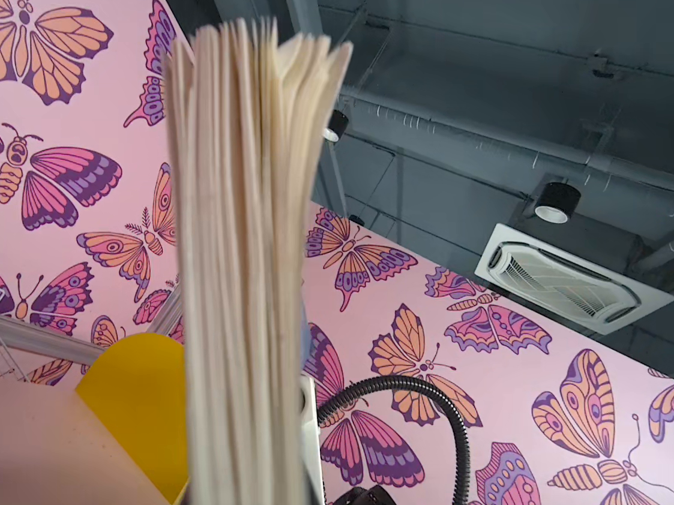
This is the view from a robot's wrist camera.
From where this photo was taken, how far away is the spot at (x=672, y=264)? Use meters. 2.740 meters
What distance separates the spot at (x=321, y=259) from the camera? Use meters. 0.938 meters
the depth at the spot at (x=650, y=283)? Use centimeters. 279.2 centimeters
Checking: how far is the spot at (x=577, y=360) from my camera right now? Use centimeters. 81.1 centimeters
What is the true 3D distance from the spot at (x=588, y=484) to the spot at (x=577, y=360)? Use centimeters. 17.5 centimeters
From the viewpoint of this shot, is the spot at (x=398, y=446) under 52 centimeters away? no
